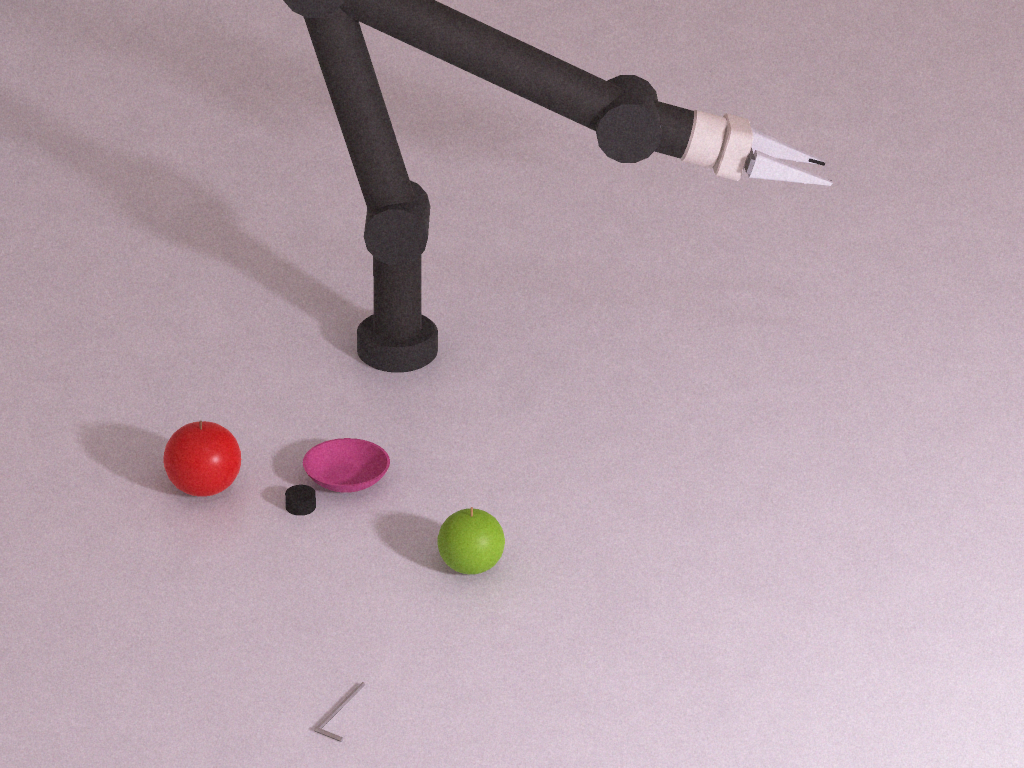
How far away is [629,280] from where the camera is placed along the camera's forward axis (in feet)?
10.080

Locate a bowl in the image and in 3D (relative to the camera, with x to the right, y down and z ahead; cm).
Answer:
(346, 464), at (-18.5, 9.0, 268.8)

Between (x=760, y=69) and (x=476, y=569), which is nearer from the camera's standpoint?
(x=476, y=569)

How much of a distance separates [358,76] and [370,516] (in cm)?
49.3

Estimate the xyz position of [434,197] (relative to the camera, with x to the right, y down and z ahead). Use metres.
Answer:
(-0.105, -0.252, 3.256)

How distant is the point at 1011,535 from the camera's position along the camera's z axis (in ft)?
8.560

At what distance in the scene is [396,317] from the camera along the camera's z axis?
284.6 cm

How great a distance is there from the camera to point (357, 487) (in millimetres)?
2621

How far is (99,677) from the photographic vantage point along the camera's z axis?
2363 mm

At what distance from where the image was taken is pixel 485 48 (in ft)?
8.765

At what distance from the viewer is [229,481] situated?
8.575 ft

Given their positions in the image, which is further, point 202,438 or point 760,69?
point 760,69

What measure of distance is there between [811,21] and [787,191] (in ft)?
1.973

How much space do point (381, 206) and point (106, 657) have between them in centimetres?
65.8

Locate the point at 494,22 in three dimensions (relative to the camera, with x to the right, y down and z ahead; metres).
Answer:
(-0.027, -0.565, 3.769)

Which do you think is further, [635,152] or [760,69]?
[760,69]

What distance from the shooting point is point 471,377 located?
112.63 inches

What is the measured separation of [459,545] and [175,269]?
759 mm
